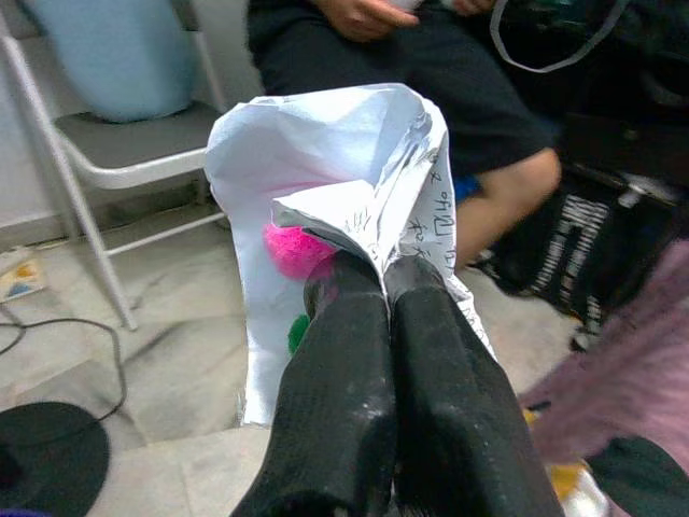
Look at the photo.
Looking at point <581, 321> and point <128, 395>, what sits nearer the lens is point <128, 395>.
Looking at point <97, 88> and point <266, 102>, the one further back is point <97, 88>.
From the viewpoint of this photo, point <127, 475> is 802 millimetres away.
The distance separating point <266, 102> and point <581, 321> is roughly 1307 millimetres.
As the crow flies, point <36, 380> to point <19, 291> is 309 millimetres.
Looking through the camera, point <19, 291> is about 1109 millimetres away.
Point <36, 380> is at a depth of 925 millimetres.
